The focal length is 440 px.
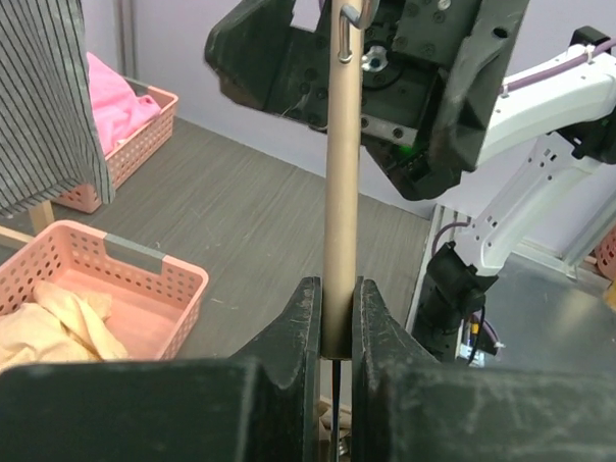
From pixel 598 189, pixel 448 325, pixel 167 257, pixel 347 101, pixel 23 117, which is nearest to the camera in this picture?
pixel 347 101

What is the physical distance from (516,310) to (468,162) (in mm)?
638

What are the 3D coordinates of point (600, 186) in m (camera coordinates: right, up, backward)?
(0.538, 0.083, -0.770)

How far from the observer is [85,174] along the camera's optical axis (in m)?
0.442

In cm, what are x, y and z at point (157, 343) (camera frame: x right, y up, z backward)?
(-18.9, -14.2, -56.9)

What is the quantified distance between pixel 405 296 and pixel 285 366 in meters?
0.672

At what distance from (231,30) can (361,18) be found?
64 mm

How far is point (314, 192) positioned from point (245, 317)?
33.5 cm

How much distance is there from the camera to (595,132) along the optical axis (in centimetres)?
43.3

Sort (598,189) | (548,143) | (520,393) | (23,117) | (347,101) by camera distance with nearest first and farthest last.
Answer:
(520,393)
(347,101)
(23,117)
(548,143)
(598,189)

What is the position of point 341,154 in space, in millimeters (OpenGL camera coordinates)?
(10, 23, -133)

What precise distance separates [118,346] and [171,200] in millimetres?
318

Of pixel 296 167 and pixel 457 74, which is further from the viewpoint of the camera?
pixel 296 167

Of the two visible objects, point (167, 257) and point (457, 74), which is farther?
point (167, 257)

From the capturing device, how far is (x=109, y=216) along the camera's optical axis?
0.713 meters

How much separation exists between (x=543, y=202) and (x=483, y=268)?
0.111 m

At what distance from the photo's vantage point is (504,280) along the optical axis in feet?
2.611

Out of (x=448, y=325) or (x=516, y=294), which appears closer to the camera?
(x=448, y=325)

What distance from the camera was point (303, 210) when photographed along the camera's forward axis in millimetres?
825

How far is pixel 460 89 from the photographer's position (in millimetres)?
172

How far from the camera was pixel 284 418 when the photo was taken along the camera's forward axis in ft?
0.198

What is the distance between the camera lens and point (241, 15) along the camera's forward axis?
0.606 ft

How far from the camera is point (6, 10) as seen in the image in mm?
336
